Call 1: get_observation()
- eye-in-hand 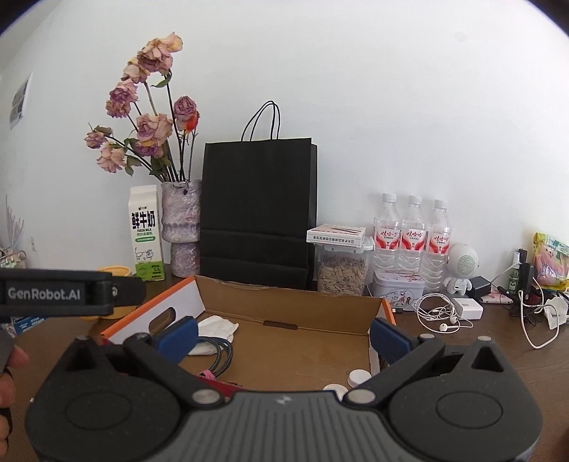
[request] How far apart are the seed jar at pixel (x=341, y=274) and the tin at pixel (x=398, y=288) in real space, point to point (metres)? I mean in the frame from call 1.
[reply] 0.120 meters
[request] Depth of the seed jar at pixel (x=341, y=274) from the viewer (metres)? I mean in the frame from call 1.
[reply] 0.525 meters
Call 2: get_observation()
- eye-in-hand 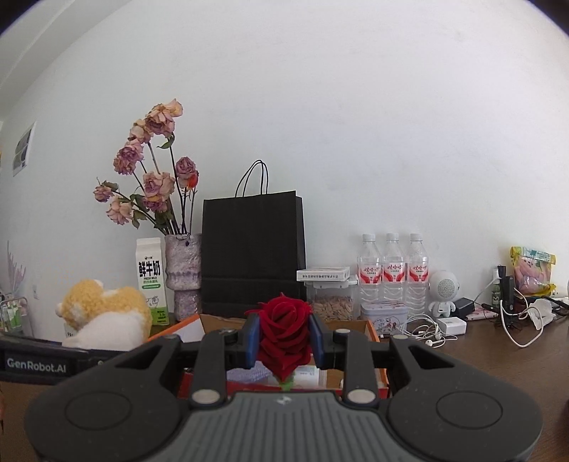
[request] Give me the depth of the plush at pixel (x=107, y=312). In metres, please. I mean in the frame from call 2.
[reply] 0.186 meters
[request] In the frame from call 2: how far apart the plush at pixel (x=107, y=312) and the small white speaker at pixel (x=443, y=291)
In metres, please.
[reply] 0.670 meters
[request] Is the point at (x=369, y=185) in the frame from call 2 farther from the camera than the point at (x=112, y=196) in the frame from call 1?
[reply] No
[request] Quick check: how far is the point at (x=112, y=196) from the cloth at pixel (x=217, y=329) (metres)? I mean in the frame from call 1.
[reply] 0.702 meters
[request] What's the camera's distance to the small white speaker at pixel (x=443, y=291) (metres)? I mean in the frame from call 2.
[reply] 0.572 meters
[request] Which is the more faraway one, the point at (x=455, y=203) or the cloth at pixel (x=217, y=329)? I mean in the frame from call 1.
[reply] The point at (x=455, y=203)
